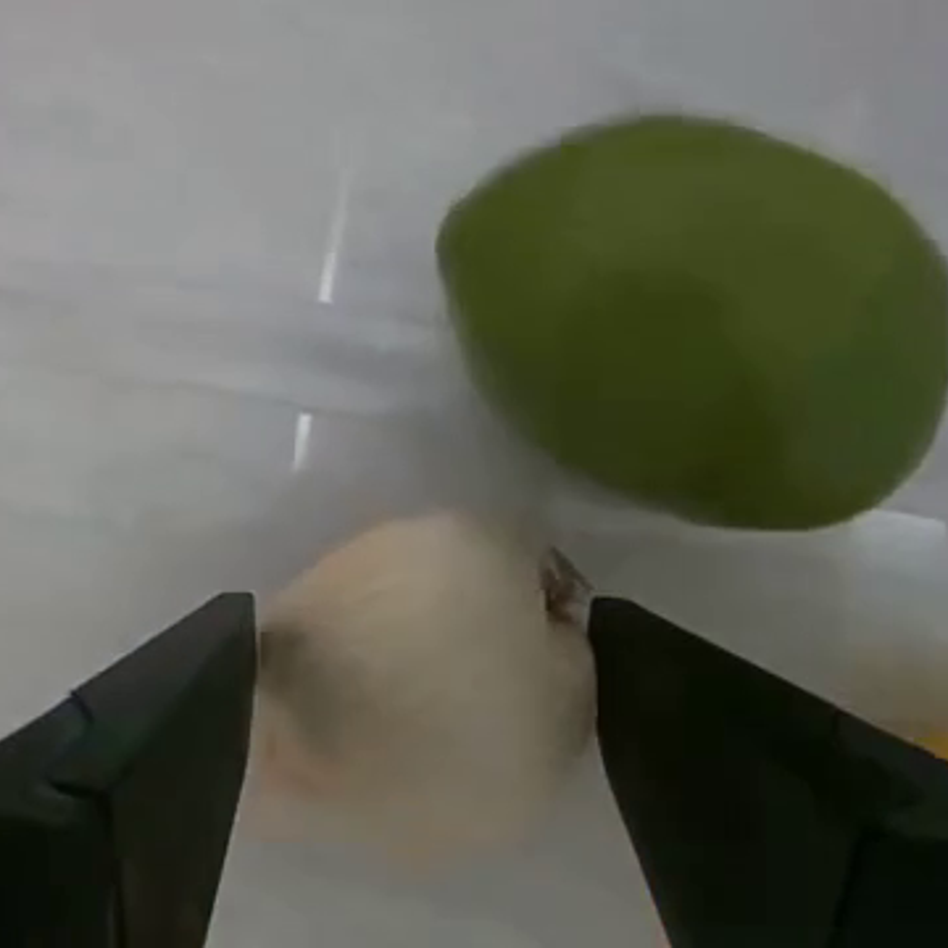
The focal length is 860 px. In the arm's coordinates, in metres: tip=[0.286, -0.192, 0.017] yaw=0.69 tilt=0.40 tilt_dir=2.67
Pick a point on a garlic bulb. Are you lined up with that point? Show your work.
Garlic bulb: pixel (422, 691)
Spot straight below the gripper: (433, 624)
Error right in the picture ≈ -0.001 m
Error up in the picture ≈ -0.008 m
Picture right, in the arm's axes = (cos(yaw), sin(yaw)) = (cos(0.69), sin(0.69)) = (0.771, 0.637)
Picture up, in the arm's axes = (-sin(yaw), cos(yaw)) = (-0.637, 0.771)
Move = error right × picture right + error up × picture up = -0.001 × (0.771, 0.637) + (-0.008) × (-0.637, 0.771) = (0.004, -0.007) m
Goal = tip + move = (0.286, -0.192) + (0.004, -0.007) = (0.290, -0.199) m
Distance to move = √(0.004² + (-0.007)²) = 0.008 m
Lined up (within 0.02 m)? 0.008 < 0.02, so yes
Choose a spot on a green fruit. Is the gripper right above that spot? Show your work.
Green fruit: pixel (701, 314)
Spot straight below the gripper: (433, 624)
Error right in the picture ≈ 0.029 m
Error up in the picture ≈ 0.035 m
Picture right, in the arm's axes = (cos(yaw), sin(yaw)) = (cos(0.69), sin(0.69)) = (0.771, 0.637)
Picture up, in the arm's axes = (-sin(yaw), cos(yaw)) = (-0.637, 0.771)
Move = error right × picture right + error up × picture up = 0.029 × (0.771, 0.637) + 0.035 × (-0.637, 0.771) = (0.000, 0.045) m
Goal = tip + move = (0.286, -0.192) + (0.000, 0.045) = (0.286, -0.147) m
Distance to move = √(0.000² + 0.045²) = 0.045 m
Lined up (within 0.02 m)? 0.045 ≥ 0.02, so no
